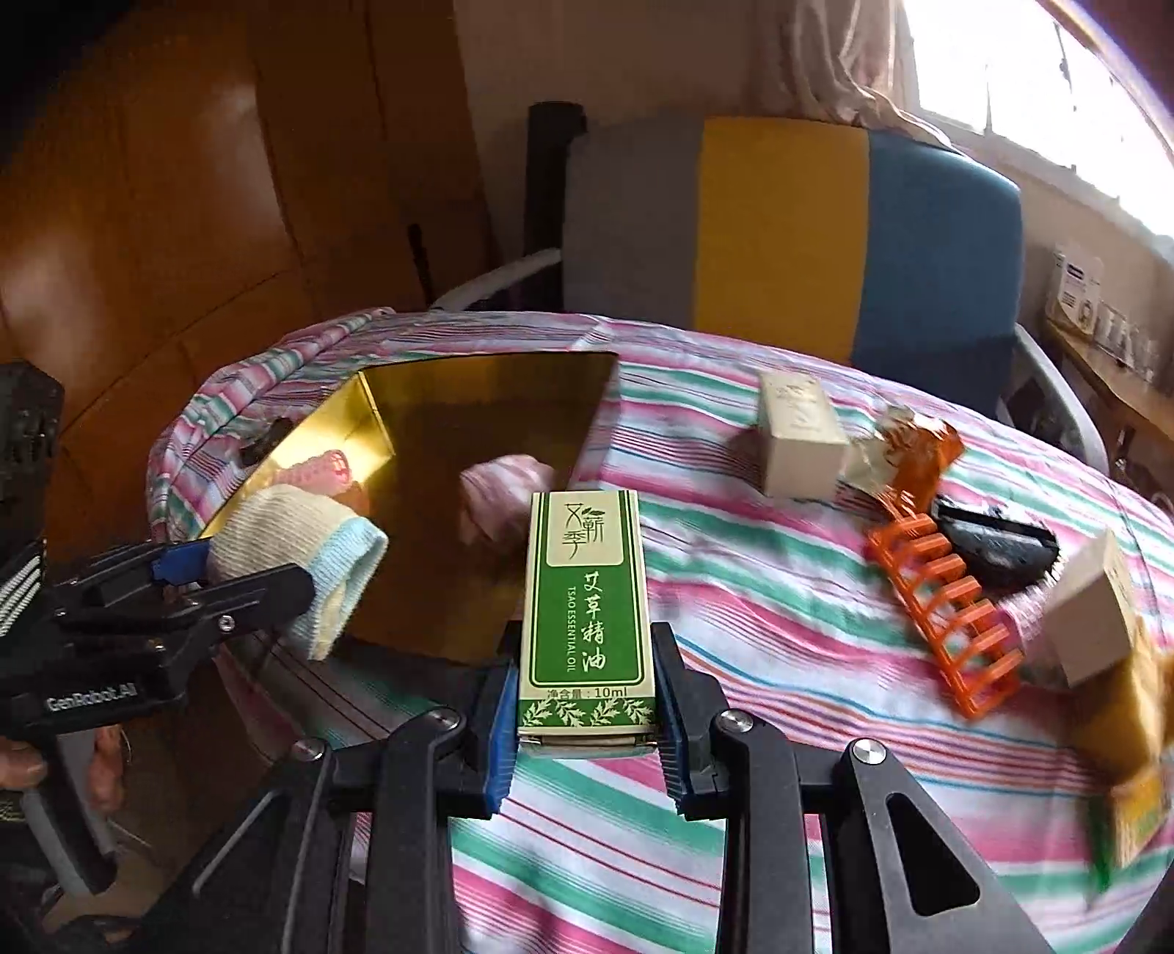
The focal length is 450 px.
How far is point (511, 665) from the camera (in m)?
0.096
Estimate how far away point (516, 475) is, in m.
0.244
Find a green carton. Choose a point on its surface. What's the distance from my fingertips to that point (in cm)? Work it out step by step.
Where the fingertips would meet: pixel (589, 640), depth ~ 12.9 cm
Green carton: pixel (583, 610), depth ~ 10.5 cm
Forward = object depth - fingertip depth = 10.5 - 12.9 = -2.4 cm
Right of the fingertips ~ -0.2 cm
Down from the fingertips ~ -1.4 cm
Distance = sqrt(forward**2 + right**2 + down**2) = sqrt((-2.4)**2 + (-0.2)**2 + (-1.4)**2) = 2.8 cm
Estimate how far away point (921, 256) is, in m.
0.599
